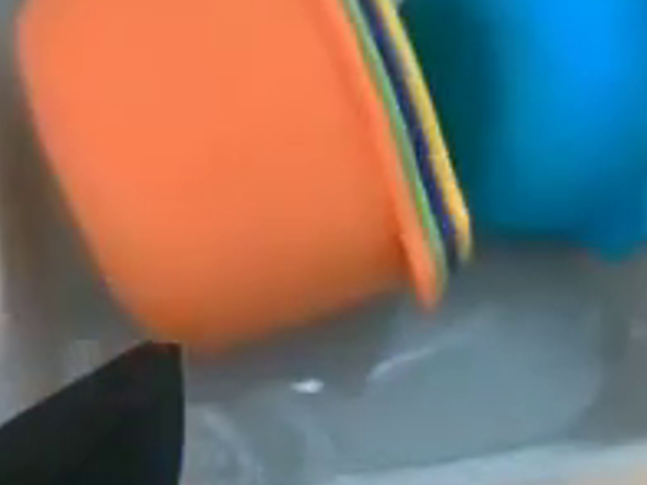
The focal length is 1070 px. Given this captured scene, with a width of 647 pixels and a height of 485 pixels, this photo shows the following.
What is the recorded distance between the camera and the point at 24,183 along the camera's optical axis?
0.25m

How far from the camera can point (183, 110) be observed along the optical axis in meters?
0.18

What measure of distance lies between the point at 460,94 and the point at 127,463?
13.9 centimetres

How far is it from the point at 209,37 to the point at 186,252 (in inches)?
1.47

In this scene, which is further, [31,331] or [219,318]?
[31,331]

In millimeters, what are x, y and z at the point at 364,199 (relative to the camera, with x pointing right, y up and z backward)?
(7, 8, -186)

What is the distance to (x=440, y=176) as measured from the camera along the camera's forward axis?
18.7 cm

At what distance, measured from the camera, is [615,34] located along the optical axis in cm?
20.1

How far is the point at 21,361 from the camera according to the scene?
0.24m

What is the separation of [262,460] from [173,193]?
3.04 inches

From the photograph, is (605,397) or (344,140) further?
(605,397)

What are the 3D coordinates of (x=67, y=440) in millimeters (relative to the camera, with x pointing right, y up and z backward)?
(-19, -15, -83)

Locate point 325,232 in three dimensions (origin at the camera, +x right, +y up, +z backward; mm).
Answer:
(0, 2, -189)

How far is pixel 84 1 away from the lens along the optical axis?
0.19 meters

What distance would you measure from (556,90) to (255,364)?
0.09m

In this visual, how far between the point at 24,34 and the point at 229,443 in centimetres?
9.7

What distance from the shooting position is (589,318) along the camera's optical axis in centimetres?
25.2

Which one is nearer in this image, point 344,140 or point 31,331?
point 344,140

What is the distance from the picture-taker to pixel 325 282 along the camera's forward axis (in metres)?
0.20

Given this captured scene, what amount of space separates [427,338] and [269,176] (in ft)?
0.26

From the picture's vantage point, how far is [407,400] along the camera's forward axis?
24.3cm
